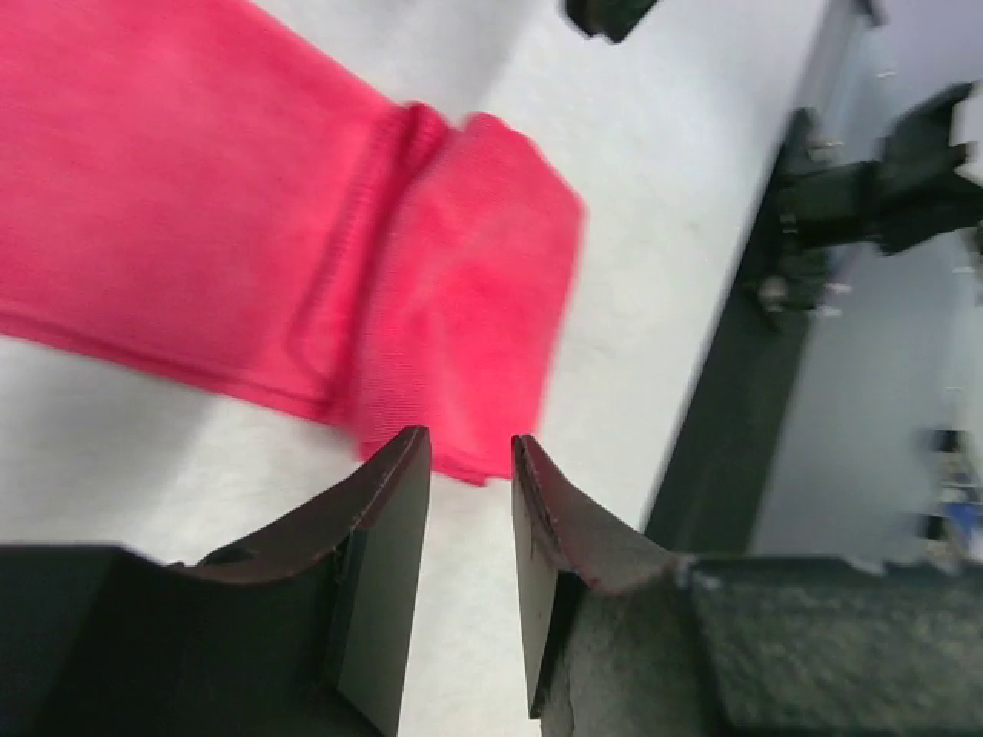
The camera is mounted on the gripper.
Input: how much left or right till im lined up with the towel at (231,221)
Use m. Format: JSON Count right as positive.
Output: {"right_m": -0.093}
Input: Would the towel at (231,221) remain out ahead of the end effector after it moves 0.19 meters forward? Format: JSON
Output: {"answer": false}
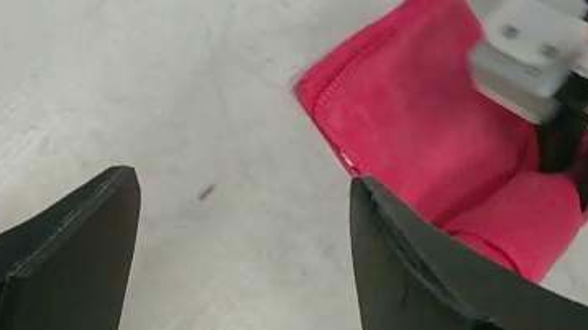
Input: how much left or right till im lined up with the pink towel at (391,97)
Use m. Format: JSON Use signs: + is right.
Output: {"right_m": 0.086}
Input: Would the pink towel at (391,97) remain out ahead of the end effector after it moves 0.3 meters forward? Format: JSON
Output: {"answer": false}
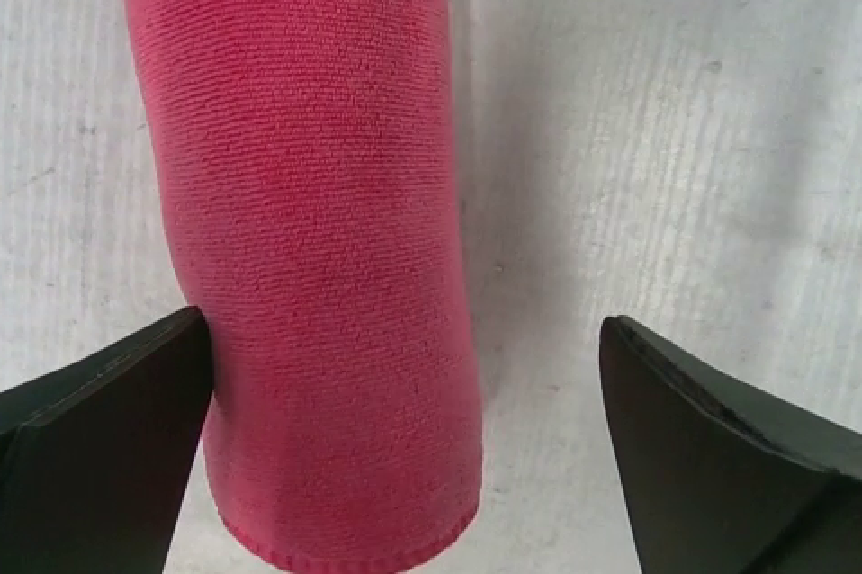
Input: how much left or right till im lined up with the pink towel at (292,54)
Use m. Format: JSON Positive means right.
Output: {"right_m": -0.021}
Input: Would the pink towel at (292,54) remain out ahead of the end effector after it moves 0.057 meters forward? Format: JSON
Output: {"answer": false}
